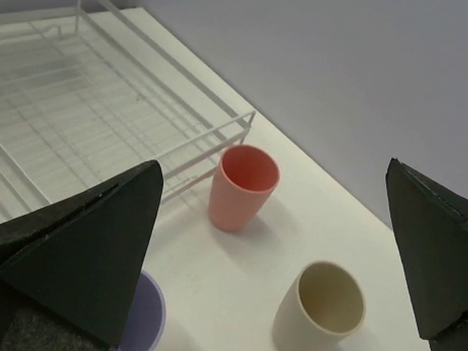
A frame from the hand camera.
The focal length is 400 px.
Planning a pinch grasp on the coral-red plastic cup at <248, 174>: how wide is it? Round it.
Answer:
0.07 m.
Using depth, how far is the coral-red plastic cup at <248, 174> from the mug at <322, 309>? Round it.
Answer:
0.19 m.
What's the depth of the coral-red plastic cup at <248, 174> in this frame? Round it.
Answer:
0.54 m.
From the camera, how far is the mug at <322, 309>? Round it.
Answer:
0.45 m.
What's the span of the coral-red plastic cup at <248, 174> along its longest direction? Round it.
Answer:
0.12 m.
